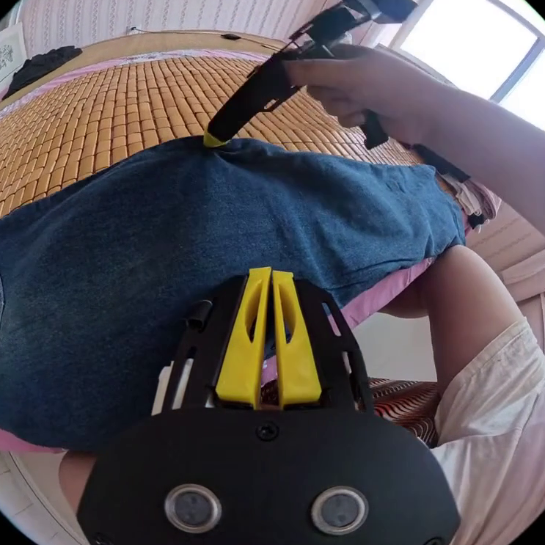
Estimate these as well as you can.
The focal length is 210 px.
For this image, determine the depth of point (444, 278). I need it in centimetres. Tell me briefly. Point (444, 278) has a depth from the camera of 36.7 centimetres.
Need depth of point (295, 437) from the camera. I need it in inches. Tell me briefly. The depth of point (295, 437) is 1.8 inches.
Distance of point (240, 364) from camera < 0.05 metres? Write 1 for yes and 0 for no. 0
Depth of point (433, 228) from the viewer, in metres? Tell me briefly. The distance between the lens and point (433, 228) is 0.364 metres.
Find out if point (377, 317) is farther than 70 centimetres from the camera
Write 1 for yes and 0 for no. 1
